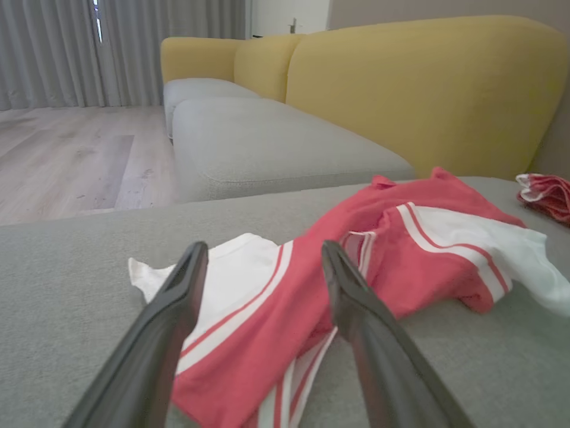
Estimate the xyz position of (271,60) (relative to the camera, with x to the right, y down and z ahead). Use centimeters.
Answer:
(-7.9, -88.7, 170.6)

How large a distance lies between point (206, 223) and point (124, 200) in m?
1.02

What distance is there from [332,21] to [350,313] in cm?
198.9

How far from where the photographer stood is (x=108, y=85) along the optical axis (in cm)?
294.9

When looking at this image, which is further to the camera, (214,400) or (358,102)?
(358,102)

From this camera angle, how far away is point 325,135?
2.739ft

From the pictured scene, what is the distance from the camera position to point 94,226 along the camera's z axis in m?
0.32

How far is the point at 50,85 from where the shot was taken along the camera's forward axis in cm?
275.3

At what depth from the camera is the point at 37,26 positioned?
2524 mm

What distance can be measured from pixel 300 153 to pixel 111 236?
476 mm

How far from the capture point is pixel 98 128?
2192 millimetres

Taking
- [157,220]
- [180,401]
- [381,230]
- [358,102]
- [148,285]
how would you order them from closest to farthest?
1. [180,401]
2. [148,285]
3. [381,230]
4. [157,220]
5. [358,102]

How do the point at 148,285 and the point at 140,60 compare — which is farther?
the point at 140,60

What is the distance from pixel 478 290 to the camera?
229 millimetres

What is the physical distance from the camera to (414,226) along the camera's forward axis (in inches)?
10.60

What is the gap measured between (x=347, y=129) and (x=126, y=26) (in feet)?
9.68

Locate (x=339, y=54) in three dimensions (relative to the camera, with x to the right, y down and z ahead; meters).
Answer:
(0.202, -0.595, 1.119)

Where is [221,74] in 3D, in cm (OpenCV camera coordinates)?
(-54.7, -120.5, 251.0)

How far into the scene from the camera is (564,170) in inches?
30.25

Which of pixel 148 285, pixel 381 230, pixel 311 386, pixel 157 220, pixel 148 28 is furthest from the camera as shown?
pixel 148 28

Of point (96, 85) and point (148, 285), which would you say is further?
point (96, 85)

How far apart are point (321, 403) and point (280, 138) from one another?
0.66 metres

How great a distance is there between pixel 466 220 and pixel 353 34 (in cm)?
104.6
